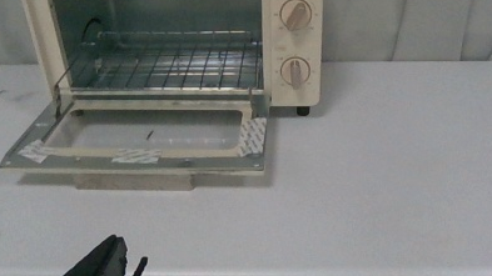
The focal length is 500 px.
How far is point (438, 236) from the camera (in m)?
0.473
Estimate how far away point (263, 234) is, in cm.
47.4
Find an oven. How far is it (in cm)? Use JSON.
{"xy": [170, 43], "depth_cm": 76.1}
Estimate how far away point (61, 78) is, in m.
0.621
